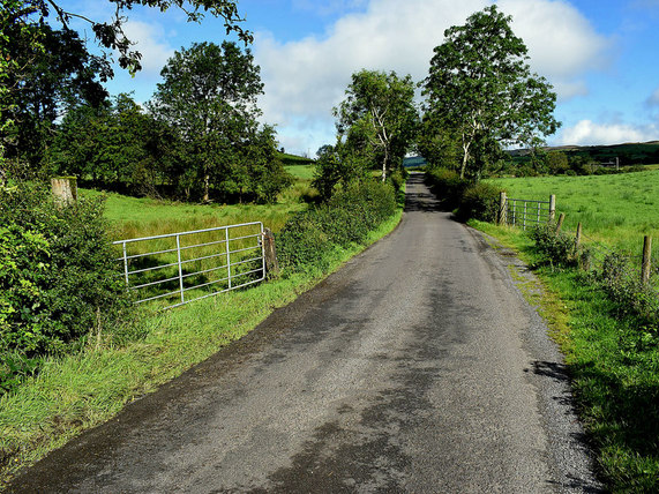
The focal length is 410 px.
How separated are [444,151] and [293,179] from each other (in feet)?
61.2

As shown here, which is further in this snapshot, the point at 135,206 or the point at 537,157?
the point at 135,206

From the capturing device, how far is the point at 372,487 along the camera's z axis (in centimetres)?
331

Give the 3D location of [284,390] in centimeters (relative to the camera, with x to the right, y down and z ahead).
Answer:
(-55, 174, 503)

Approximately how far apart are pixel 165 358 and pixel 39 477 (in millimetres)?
2427

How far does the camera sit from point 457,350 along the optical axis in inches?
247

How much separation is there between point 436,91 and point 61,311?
107 ft

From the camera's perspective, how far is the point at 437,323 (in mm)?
7527

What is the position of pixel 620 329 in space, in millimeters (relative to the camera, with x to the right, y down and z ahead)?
(4727, 1339, 6711)

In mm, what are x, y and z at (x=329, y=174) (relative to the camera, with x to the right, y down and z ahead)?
(3, -4438, 25436)

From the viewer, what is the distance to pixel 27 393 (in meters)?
4.46

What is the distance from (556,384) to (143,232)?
1831 centimetres

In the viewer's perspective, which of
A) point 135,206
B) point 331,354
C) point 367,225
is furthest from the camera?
point 135,206

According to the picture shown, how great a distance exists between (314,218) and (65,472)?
39.0 ft

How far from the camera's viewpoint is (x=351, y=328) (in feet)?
24.2

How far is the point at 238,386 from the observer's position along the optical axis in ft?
16.9

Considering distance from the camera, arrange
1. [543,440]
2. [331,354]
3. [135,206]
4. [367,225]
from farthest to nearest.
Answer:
[135,206] → [367,225] → [331,354] → [543,440]

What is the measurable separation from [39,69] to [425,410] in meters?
9.75

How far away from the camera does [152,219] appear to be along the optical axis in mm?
25233

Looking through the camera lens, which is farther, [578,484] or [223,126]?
[223,126]

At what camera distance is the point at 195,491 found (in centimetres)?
329

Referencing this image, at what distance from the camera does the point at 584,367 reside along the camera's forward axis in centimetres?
554

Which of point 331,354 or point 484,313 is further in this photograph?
point 484,313
